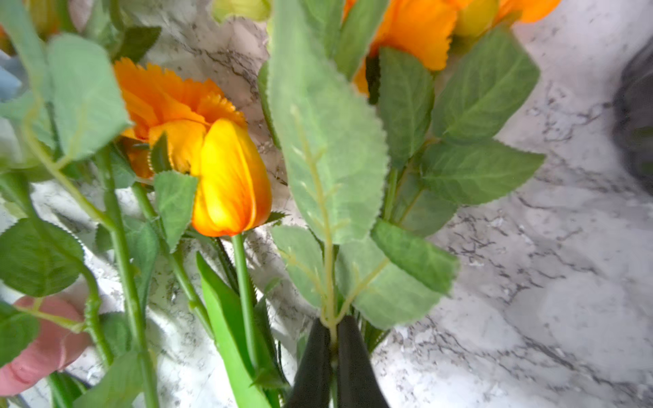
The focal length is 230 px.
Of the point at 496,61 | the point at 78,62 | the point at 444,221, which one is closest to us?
the point at 78,62

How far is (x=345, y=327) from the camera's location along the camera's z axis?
80 mm

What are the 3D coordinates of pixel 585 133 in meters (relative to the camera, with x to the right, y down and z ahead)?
(0.141, -0.035, 0.124)

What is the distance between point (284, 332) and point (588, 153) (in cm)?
19.3

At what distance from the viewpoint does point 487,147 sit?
10.4cm

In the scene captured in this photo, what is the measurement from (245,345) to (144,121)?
0.348ft

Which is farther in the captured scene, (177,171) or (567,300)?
(567,300)

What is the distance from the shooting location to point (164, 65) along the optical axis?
136mm

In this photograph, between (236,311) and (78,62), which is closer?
(78,62)

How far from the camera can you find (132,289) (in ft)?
0.337

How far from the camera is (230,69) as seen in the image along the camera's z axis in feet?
0.438

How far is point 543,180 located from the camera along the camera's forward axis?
0.126 metres

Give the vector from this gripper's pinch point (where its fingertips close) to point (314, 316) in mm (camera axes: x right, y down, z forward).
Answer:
(-9, 11, 38)

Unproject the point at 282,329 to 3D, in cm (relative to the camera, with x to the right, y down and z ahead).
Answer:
(-2.7, 7.0, 13.4)

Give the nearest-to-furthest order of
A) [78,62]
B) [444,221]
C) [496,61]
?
[78,62], [496,61], [444,221]

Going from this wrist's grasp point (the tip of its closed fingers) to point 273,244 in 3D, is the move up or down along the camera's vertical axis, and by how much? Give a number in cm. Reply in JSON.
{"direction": "up", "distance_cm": 2.8}

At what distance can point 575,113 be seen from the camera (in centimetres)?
12.4

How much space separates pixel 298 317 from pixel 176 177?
9.4 cm

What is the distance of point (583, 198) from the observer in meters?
0.125

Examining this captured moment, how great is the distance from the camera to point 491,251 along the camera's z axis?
5.02 inches

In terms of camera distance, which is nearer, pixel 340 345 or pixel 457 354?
pixel 340 345

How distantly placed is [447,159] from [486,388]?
0.122 metres

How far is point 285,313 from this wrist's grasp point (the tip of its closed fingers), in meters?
0.047

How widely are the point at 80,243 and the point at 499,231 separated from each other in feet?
0.813

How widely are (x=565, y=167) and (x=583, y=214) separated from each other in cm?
2.6

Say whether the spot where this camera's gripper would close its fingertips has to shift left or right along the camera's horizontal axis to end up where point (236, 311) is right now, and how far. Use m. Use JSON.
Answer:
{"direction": "left", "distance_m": 0.046}

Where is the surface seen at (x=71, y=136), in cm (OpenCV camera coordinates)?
(-8.8, -2.1, 7.8)
